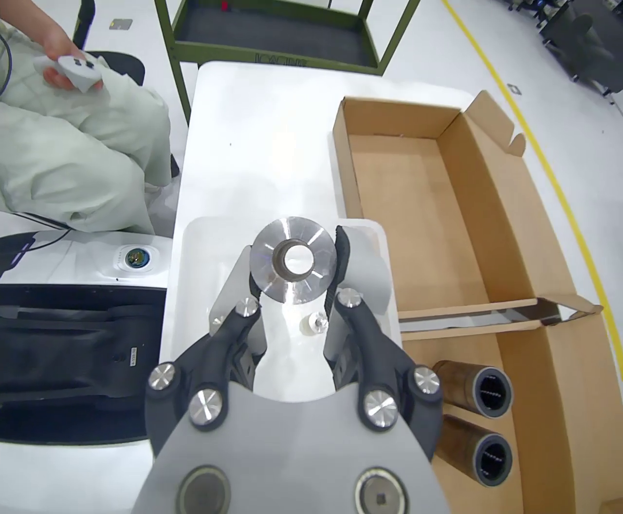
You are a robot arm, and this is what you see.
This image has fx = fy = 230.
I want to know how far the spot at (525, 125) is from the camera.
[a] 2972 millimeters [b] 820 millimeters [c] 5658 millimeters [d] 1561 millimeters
[d] 1561 millimeters
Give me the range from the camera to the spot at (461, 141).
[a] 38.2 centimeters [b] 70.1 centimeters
[a] 38.2 centimeters
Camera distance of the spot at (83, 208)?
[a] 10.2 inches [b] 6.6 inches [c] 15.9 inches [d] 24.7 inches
[c] 15.9 inches
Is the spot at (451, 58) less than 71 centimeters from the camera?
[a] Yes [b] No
[b] No
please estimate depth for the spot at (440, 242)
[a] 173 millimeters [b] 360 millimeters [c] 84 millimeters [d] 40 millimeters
[b] 360 millimeters
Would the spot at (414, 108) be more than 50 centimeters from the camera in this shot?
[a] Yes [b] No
[b] No
